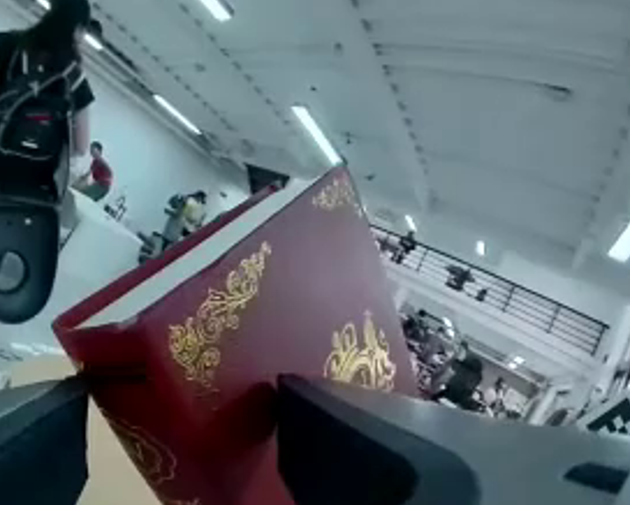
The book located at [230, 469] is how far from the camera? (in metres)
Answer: 0.09 metres, roughly.
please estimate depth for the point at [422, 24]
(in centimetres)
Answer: About 221 centimetres.
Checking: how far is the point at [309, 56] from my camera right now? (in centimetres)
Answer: 313 centimetres, roughly.
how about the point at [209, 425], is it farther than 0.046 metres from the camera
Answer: yes
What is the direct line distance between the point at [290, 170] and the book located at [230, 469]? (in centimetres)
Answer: Somewhere around 590 centimetres.
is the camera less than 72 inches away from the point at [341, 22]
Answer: no
